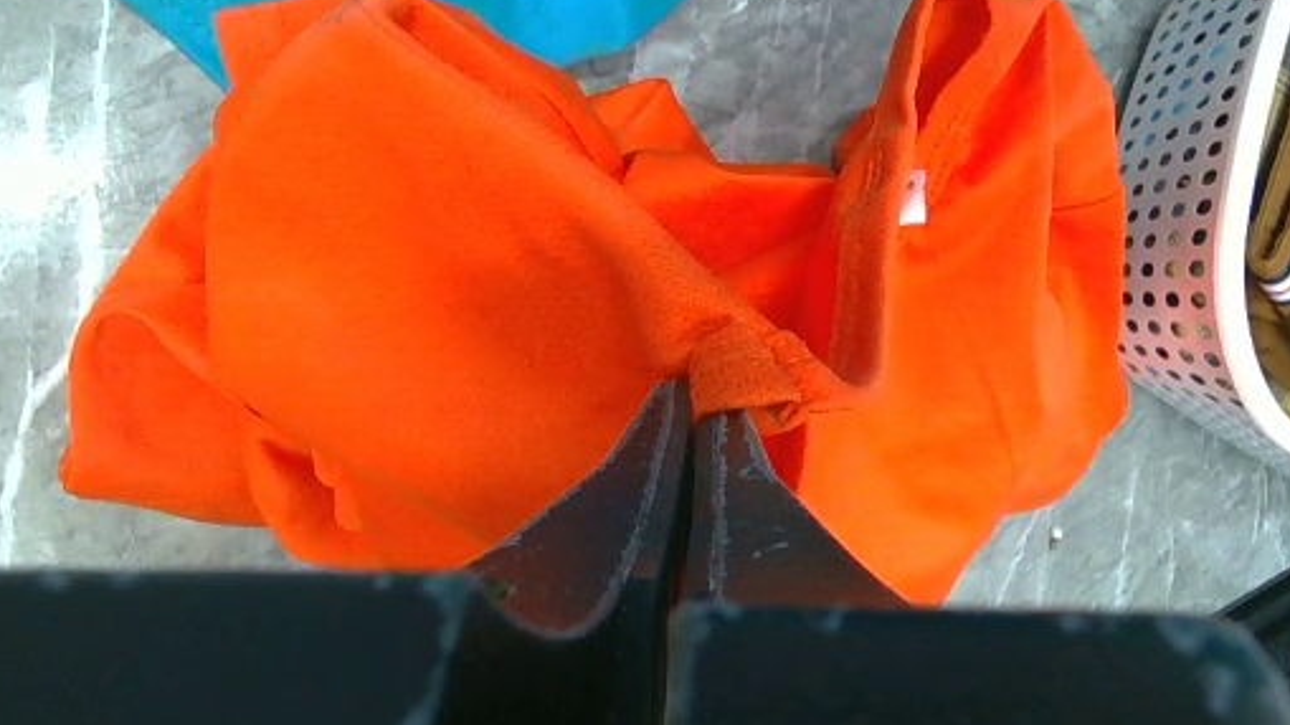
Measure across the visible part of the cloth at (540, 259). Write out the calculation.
Real size: about 28.7 cm
Edges: (144, 235), (1118, 294)
Apparent size = sqrt((1118 - 144)^2 + (294 - 235)^2) = 976 px
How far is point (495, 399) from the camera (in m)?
0.17
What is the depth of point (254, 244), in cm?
17.2
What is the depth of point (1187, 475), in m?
0.47
